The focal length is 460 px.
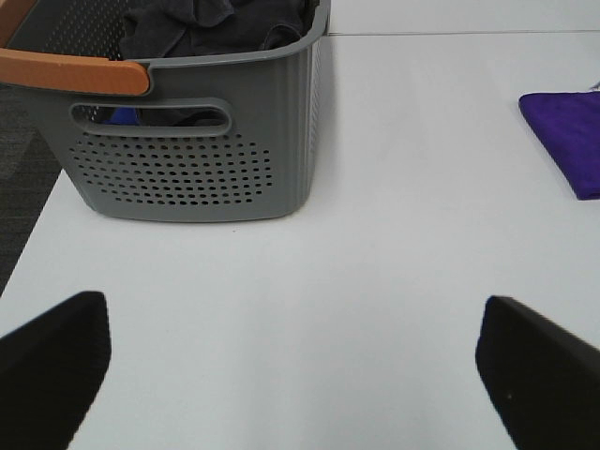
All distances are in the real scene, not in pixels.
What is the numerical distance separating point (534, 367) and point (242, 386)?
0.952 ft

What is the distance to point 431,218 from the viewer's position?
1.454 ft

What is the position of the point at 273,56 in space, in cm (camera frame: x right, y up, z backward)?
(-1.6, 9.5, -29.7)

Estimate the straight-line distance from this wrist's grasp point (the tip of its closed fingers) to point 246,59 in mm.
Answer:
218

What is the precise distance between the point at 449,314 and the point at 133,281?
10.79 inches

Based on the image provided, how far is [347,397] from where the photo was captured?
0.343 m

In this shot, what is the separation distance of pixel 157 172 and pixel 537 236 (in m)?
0.344

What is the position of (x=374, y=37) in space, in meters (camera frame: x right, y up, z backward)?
(0.107, 0.235, -0.652)

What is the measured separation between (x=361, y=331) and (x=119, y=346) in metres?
0.191

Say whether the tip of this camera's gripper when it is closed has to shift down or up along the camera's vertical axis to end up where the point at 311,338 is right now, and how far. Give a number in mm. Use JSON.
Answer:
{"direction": "down", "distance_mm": 77}

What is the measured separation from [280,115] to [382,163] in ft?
0.611

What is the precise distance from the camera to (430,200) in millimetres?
459

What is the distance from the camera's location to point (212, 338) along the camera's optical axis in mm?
378

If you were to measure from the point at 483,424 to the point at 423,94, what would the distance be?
0.374m

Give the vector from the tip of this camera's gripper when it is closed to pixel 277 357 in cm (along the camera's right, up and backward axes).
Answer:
(-1.6, -8.9, -24.5)

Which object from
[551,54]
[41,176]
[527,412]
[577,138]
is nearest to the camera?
[527,412]

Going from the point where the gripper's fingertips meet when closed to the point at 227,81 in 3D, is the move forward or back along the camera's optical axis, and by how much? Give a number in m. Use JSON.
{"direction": "forward", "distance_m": 0.192}

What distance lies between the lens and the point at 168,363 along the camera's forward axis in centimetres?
36.6

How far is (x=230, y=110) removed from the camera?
33.3cm

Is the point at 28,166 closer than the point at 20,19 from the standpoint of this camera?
No

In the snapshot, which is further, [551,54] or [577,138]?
[551,54]

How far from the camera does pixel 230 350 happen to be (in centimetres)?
37.1

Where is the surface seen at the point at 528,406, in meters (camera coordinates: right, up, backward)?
(0.049, -0.043, -0.100)

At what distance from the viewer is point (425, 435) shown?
1.064 ft

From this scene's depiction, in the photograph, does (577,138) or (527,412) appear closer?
(527,412)

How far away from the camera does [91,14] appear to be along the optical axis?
18.72 inches

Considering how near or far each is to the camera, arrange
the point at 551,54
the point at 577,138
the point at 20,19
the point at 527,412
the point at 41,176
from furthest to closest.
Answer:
the point at 41,176
the point at 551,54
the point at 577,138
the point at 20,19
the point at 527,412
